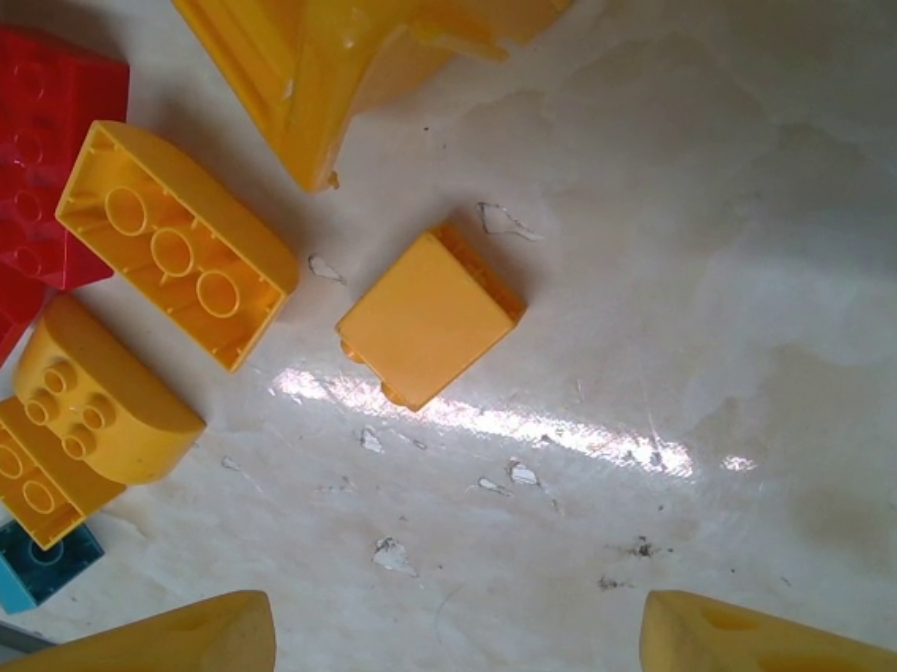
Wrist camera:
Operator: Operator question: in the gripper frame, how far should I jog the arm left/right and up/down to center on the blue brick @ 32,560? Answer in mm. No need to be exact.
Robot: Left 157 mm, then down 85 mm
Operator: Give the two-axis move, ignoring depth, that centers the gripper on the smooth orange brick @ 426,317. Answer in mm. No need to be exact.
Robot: Left 7 mm, then up 21 mm
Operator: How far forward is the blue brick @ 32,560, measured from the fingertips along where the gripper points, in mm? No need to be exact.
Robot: 109 mm
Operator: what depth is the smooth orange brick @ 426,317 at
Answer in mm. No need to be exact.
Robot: 155 mm
